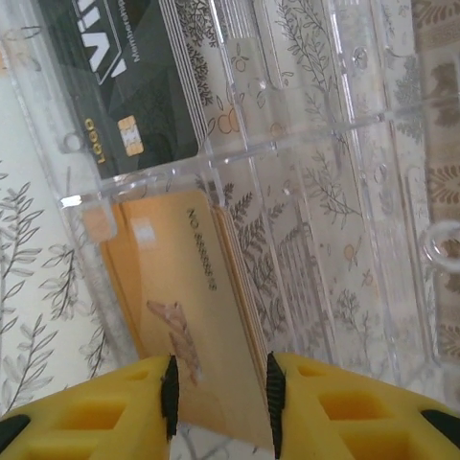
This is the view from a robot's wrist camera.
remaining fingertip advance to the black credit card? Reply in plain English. About 4.4 centimeters, forward only.
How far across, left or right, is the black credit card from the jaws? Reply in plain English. 2.8 centimeters to the left or so.
